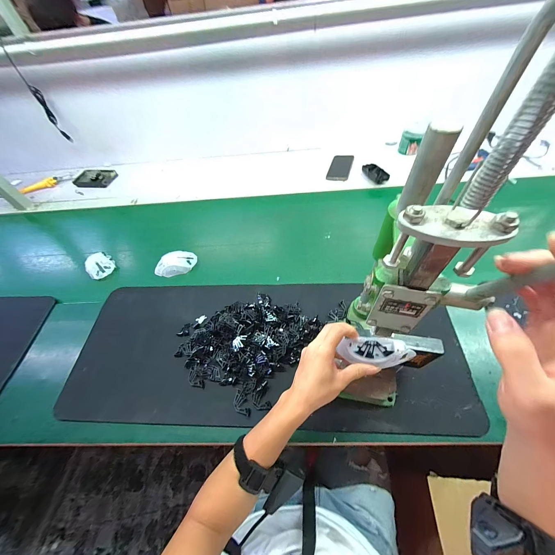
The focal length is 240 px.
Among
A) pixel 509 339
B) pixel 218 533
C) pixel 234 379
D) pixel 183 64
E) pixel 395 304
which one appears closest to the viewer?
pixel 509 339

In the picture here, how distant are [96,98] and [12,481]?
4.866ft

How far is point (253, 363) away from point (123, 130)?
1376mm

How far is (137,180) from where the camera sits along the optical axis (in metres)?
1.112

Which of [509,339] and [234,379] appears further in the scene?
[234,379]

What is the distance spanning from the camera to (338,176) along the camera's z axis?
0.853 m

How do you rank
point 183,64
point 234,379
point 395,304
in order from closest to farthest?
1. point 395,304
2. point 234,379
3. point 183,64

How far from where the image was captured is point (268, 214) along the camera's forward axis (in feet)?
2.695

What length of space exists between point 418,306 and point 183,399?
1.422 ft

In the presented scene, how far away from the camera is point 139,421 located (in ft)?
1.473

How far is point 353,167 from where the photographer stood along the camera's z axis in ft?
2.850

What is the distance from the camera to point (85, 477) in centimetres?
82.2

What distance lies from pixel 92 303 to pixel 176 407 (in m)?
0.336

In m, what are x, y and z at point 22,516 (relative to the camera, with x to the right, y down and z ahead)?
(-0.802, 0.751, 0.764)

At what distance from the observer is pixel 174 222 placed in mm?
924

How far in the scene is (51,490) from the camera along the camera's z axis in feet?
2.639

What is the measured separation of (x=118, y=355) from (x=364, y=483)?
0.576 m

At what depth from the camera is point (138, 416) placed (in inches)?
17.98

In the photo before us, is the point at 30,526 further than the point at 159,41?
No

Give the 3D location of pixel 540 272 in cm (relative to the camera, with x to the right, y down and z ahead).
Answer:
(18.8, -0.3, 17.4)

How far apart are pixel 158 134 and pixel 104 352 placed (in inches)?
53.98

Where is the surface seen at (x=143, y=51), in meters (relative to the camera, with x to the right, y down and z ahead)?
(-0.636, -1.069, 1.150)
